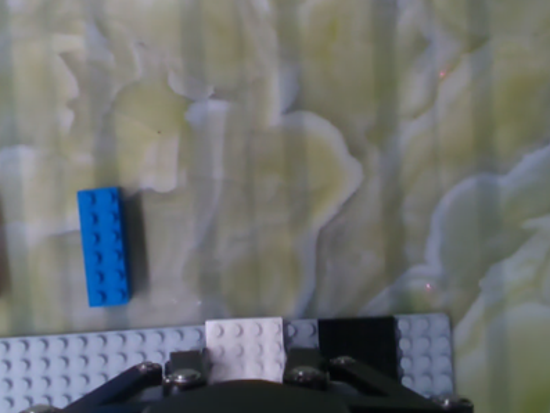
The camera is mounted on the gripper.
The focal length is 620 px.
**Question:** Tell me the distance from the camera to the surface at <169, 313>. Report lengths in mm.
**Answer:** 265 millimeters

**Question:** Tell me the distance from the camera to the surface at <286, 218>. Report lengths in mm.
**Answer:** 265 millimeters

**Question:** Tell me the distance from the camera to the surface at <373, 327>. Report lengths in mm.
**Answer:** 264 millimeters

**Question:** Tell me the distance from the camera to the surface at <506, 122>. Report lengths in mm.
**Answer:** 266 millimeters

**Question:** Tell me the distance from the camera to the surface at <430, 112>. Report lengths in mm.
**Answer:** 264 millimeters

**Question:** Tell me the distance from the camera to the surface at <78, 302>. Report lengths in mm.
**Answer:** 262 millimeters

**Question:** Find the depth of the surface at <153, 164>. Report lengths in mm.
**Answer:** 260 millimeters

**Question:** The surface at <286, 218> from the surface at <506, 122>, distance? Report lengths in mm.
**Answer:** 101 millimeters

